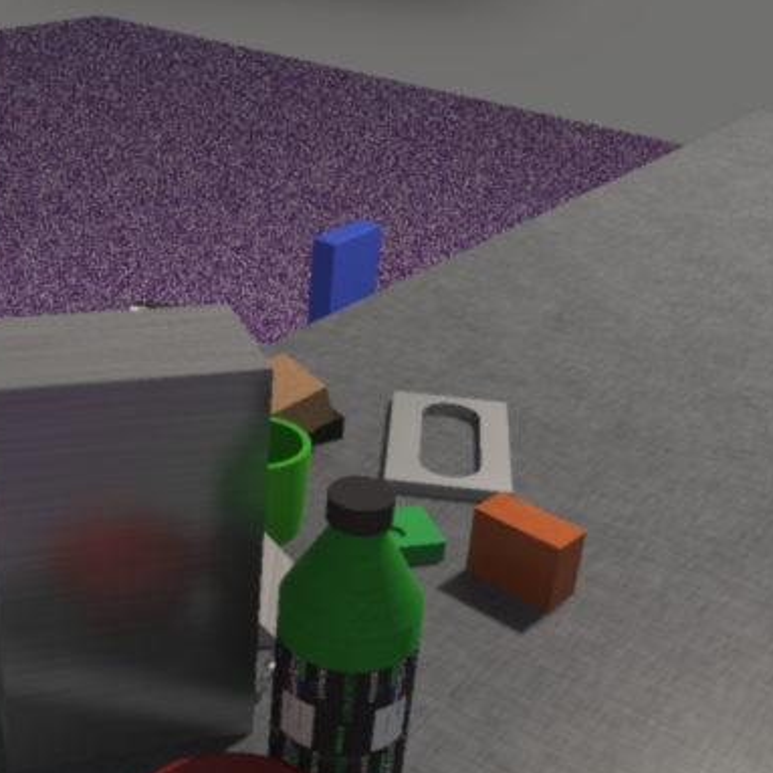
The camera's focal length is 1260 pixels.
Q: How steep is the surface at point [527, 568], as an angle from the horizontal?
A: 90°.
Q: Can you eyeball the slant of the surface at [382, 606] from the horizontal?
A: 60°.
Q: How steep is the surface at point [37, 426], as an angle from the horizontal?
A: 90°.
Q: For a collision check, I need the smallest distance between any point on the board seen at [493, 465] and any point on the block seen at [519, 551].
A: 6.6 centimetres.
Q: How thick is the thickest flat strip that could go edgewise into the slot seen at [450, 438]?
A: 4.6 centimetres.
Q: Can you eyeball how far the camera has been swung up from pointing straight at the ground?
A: 65°.
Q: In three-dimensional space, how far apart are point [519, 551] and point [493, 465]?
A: 15.2 centimetres.
